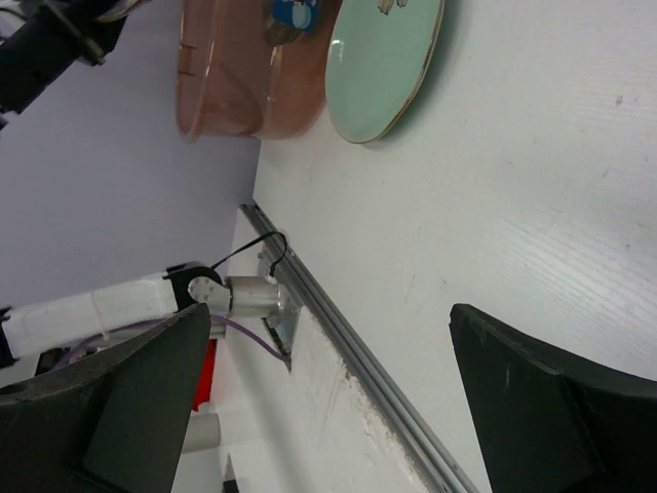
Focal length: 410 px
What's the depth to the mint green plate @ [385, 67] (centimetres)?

40.1

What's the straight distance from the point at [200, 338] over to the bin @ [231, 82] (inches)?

15.6

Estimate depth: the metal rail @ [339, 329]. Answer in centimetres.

46.8

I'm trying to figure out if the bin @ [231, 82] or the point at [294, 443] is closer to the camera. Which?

bin @ [231, 82]

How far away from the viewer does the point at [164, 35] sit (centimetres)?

68.4

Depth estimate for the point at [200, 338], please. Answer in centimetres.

13.9

